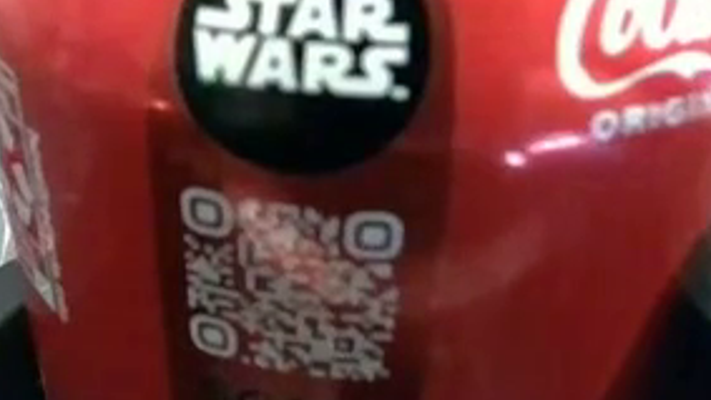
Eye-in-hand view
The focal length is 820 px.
**Depth estimate for pixel (126, 212), please.**
6.2 cm

**The red cola can @ (390, 96) is how far from the camera?**
5.6 cm

**Guess how far pixel (674, 371) is from the lens.**
8.3 cm

**Tell me the distance from the viewpoint to pixel (400, 280).**
6.2 cm

